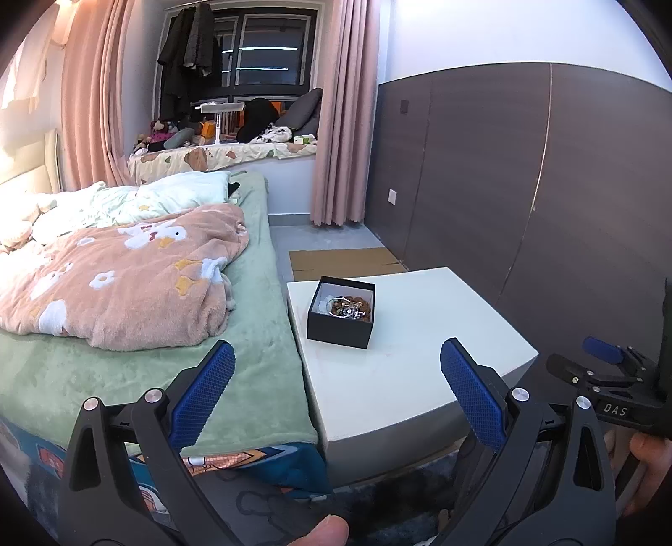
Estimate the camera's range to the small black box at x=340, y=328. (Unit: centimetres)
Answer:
40.8 cm
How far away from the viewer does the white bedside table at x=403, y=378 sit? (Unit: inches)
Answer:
14.5 in
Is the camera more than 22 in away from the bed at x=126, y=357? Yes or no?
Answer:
no
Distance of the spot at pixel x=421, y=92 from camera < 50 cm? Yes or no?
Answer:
no
